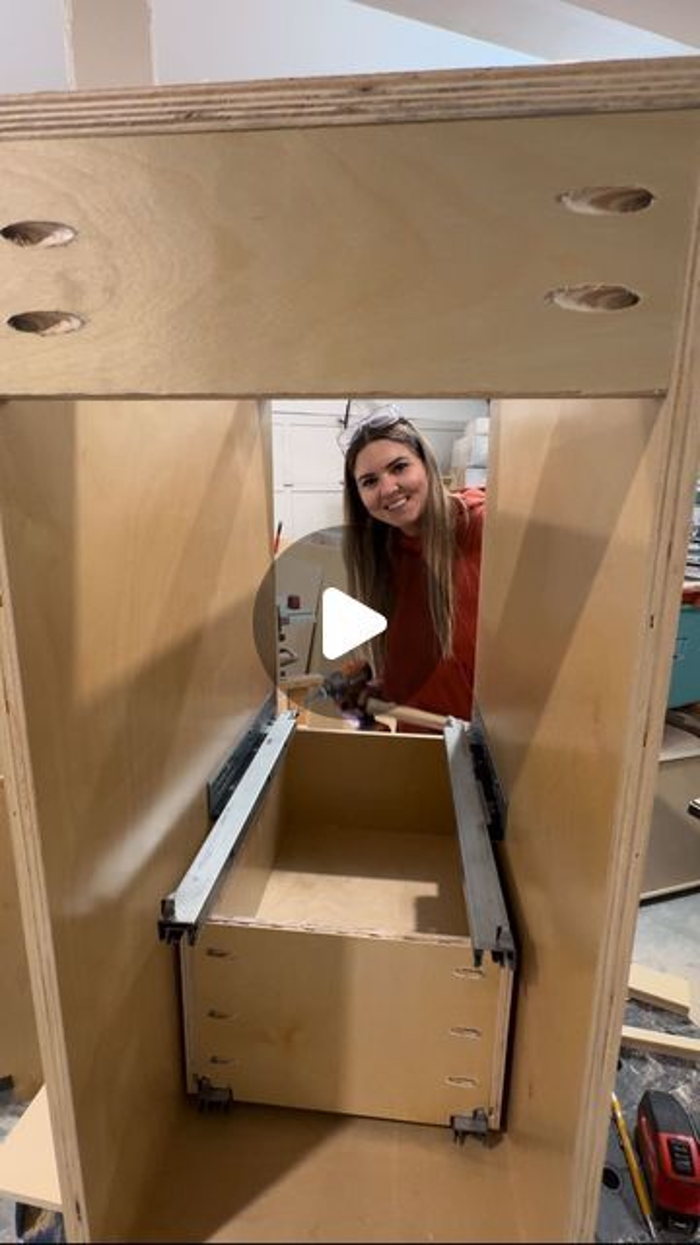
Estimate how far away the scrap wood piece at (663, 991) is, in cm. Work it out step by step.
Endpoints: (628, 980), (691, 1000)
True span ≈ 12.0 cm
Span in pixels = sqrt((691 - 628)^2 + (1000 - 980)^2) = 66 px
Focal length ≈ 620 px
Distance from the camera = focal length * true span / span in pixels = 620 * 12.0 / 66 = 112.7 cm
